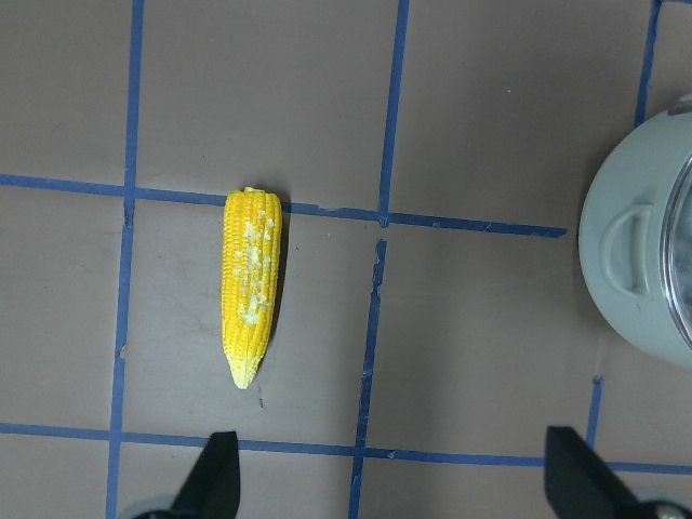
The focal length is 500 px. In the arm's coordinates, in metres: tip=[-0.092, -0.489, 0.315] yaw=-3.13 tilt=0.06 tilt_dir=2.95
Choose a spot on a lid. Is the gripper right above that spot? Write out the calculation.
Lid: at (676, 245)
Where the gripper would land: (341, 280)
Gap right in the picture ≈ 0.244 m
Gap up in the picture ≈ 0.042 m
Picture right, in the arm's axes = (cos(yaw), sin(yaw)) = (cos(-3.13), sin(-3.13)) = (-1.000, -0.012)
Picture up, in the arm's axes = (-sin(yaw), cos(yaw)) = (0.012, -1.000)
Move = gap right * picture right + gap up * picture up = 0.244 * (-1.000, -0.012) + 0.042 * (0.012, -1.000) = (-0.243, -0.045) m
Goal = tip + move = (-0.092, -0.489) + (-0.243, -0.045) = (-0.335, -0.534) m
Distance to move = sqrt((-0.243)^2 + (-0.045)^2) = 0.247 m
Lined up (within 0.02 m)? 0.247 >= 0.02, so no
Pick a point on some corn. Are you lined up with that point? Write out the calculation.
Corn: at (253, 210)
Where the gripper would land: (341, 280)
Gap right in the picture ≈ -0.079 m
Gap up in the picture ≈ 0.069 m
Picture right, in the arm's axes = (cos(yaw), sin(yaw)) = (cos(-3.13), sin(-3.13)) = (-1.000, -0.012)
Picture up, in the arm's axes = (-sin(yaw), cos(yaw)) = (0.012, -1.000)
Move = gap right * picture right + gap up * picture up = -0.079 * (-1.000, -0.012) + 0.069 * (0.012, -1.000) = (0.080, -0.068) m
Goal = tip + move = (-0.092, -0.489) + (0.080, -0.068) = (-0.012, -0.557) m
Distance to move = sqrt(0.080^2 + (-0.068)^2) = 0.105 m
Lined up (within 0.02 m)? 0.105 >= 0.02, so no
